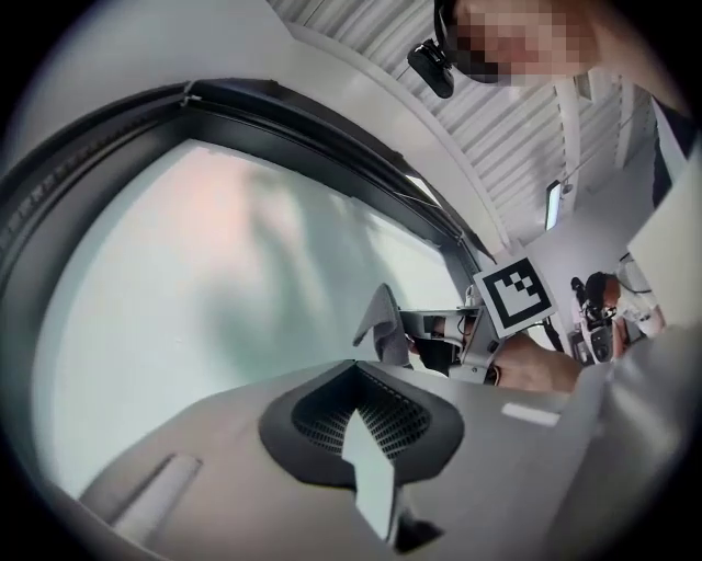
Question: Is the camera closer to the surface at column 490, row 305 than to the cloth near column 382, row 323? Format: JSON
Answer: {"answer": true}

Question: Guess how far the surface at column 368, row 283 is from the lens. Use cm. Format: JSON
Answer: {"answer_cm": 27.1}

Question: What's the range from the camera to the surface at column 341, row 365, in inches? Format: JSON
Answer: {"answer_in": 3.7}

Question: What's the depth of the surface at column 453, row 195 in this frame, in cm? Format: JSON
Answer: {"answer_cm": 147.2}

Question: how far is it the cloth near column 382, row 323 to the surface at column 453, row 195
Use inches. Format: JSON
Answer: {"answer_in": 73.8}

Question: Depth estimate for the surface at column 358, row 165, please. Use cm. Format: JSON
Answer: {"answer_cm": 31.7}

